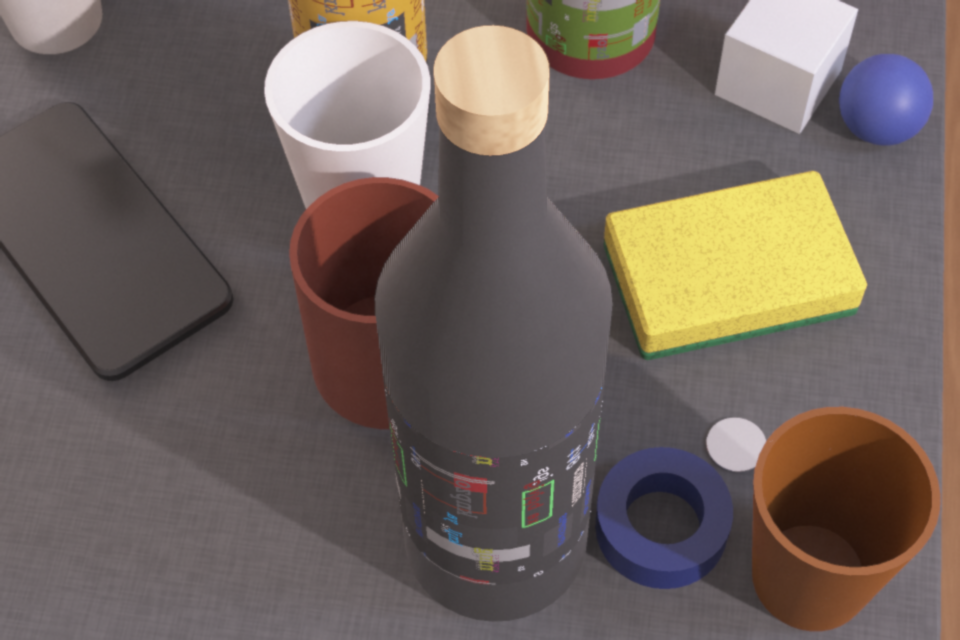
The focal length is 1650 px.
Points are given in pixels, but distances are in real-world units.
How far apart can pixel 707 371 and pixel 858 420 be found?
0.114 metres

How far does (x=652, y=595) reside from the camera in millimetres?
675

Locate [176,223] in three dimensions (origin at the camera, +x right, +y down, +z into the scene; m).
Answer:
(-0.140, -0.044, 0.763)

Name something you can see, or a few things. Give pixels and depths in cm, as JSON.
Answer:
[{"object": "phone", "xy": [100, 245], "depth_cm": 75.6}]

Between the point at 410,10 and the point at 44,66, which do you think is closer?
the point at 410,10

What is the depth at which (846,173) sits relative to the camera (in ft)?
2.566

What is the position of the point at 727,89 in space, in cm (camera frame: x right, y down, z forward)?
(11.9, -11.1, 79.8)

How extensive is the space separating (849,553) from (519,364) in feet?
0.787

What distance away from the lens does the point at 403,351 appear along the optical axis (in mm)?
514

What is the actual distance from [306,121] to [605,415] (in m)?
0.185

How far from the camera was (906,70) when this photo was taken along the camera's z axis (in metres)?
0.760

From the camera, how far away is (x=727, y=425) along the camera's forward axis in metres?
0.712

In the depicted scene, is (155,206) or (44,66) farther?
(44,66)

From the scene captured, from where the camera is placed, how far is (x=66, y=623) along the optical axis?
2.203 feet

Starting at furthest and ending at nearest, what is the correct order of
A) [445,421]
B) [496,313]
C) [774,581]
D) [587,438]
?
1. [774,581]
2. [587,438]
3. [445,421]
4. [496,313]

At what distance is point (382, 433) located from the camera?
714mm

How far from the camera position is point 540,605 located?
2.186 ft

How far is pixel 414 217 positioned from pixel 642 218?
4.44 inches
